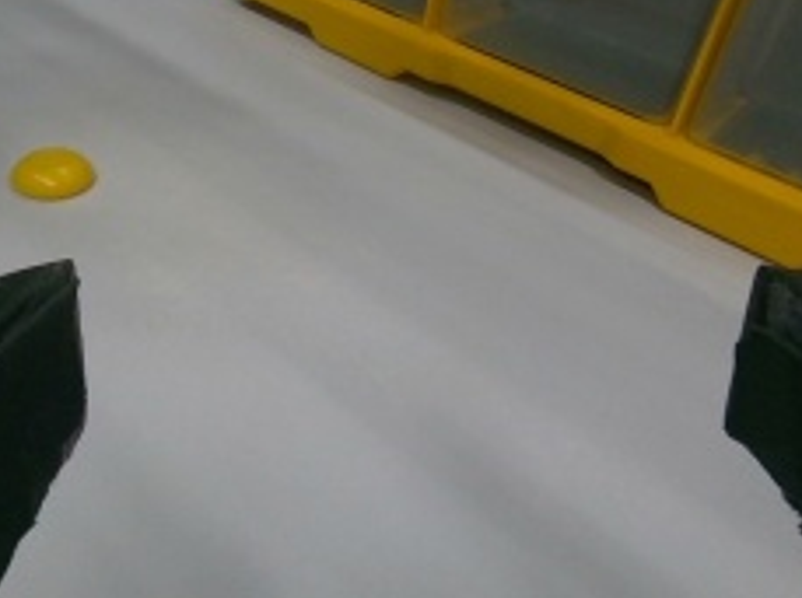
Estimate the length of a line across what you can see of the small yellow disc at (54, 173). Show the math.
Real span ≈ 2.8 cm
Endpoints: (12, 173), (92, 173)
Span in pixels = 92 − 12 = 80 px
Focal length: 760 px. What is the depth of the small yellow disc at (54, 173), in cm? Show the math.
Distance from the camera = focal length × real span / span in pixels = 760 × 2.8 / 80 = 26.6 cm
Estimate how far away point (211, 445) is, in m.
0.188
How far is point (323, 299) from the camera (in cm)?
23.6
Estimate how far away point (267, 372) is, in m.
0.210
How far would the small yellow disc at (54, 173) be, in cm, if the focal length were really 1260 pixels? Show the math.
Distance from the camera = focal length × real span / span in pixels = 1260 × 2.8 / 80 = 44.1 cm
